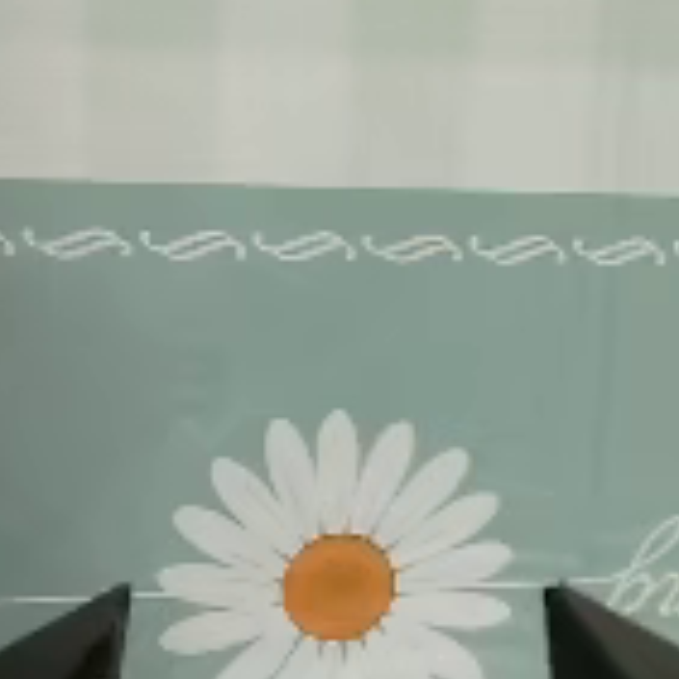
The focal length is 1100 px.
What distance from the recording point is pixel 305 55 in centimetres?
35.9

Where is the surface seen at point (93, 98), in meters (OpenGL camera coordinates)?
(-0.076, 0.075, -0.347)

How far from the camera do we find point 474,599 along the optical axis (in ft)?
1.268

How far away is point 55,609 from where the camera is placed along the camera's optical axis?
35.7 cm

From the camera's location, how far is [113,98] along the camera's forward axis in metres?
0.348

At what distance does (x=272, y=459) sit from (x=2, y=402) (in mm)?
89

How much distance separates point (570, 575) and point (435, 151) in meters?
0.158

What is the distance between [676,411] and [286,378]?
5.60 inches

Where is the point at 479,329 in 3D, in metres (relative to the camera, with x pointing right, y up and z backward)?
(0.048, 0.003, -0.379)

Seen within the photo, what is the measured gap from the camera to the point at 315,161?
0.362 metres

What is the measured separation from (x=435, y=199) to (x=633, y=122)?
7.4 cm

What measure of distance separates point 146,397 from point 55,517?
1.93 inches

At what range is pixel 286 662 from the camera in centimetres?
37.4

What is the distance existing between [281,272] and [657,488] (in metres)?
0.158

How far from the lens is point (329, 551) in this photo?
374 millimetres

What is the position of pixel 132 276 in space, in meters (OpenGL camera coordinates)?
(-0.066, 0.020, -0.354)

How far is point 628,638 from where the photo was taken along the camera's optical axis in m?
0.167

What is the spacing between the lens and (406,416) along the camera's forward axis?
1.234 feet
